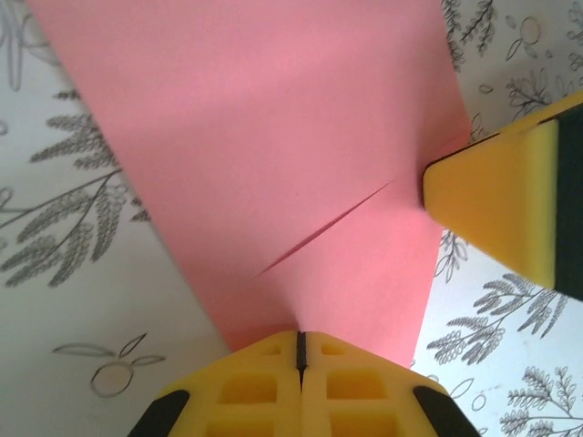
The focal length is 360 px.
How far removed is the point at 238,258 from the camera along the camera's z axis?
0.088 m

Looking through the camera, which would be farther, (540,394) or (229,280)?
(540,394)

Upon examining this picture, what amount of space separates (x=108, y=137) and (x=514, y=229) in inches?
3.53

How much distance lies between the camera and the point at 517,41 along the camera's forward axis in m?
0.116

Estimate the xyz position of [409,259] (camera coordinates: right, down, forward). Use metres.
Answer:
(0.035, 0.012, 0.108)

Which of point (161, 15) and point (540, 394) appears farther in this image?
point (540, 394)

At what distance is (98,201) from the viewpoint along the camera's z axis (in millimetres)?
76

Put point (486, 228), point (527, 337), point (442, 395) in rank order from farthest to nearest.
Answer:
point (527, 337) > point (486, 228) > point (442, 395)

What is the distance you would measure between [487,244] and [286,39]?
7.0 cm

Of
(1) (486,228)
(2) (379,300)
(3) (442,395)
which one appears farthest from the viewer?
(2) (379,300)

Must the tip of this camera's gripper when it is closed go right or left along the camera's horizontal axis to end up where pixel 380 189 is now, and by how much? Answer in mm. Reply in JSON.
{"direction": "right", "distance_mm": 23}

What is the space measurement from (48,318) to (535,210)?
10.4cm

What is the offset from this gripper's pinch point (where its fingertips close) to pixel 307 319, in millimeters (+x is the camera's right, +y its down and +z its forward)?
(2, -7, 3)

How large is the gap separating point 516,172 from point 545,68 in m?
0.076

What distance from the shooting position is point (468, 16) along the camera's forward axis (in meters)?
0.107

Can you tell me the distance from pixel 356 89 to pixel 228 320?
0.070m

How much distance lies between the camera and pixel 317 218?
0.312 ft

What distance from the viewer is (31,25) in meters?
0.069

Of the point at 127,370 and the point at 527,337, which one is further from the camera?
the point at 527,337

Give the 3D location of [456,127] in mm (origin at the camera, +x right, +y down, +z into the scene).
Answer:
(50, -29, 110)

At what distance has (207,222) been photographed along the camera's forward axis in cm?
8.5

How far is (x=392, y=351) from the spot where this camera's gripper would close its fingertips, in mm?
32

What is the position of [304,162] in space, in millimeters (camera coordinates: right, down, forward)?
(3, -15, 92)

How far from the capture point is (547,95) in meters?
0.123

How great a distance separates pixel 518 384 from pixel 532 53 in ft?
0.392

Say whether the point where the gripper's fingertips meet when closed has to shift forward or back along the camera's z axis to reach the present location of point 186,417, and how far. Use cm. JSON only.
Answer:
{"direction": "back", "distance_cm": 3.7}

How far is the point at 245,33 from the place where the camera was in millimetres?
84
